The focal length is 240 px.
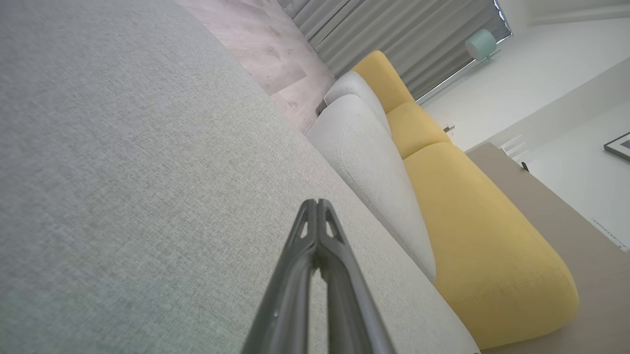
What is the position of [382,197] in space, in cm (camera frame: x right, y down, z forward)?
(19.0, 2.7, 67.5)

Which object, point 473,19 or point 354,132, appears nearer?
point 354,132

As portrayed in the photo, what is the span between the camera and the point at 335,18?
2.995 meters

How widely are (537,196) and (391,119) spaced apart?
1.494 meters

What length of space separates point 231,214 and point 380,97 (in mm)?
2732

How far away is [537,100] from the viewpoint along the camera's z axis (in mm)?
1638

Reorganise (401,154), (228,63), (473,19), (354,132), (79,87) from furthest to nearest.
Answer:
(473,19) > (401,154) > (354,132) > (228,63) > (79,87)

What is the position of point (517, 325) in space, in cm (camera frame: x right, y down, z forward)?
(63.4, 43.5, 72.1)

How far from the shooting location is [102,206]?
12.3 centimetres

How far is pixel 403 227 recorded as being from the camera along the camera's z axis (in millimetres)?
698

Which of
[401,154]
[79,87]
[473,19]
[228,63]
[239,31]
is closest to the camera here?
[79,87]

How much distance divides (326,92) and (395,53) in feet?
4.716

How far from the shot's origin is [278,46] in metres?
1.905

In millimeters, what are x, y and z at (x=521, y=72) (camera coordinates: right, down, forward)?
(1831, -1024, 2048)

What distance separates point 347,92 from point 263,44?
0.678 metres

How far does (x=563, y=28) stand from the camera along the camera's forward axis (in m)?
2.137

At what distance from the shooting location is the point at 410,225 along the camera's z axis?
2.410 feet

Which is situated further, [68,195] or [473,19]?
[473,19]

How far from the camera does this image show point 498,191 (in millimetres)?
1021

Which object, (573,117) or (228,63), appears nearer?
(228,63)

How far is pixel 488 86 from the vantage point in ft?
7.439

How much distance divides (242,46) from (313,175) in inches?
53.17

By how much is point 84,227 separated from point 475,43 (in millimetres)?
3434
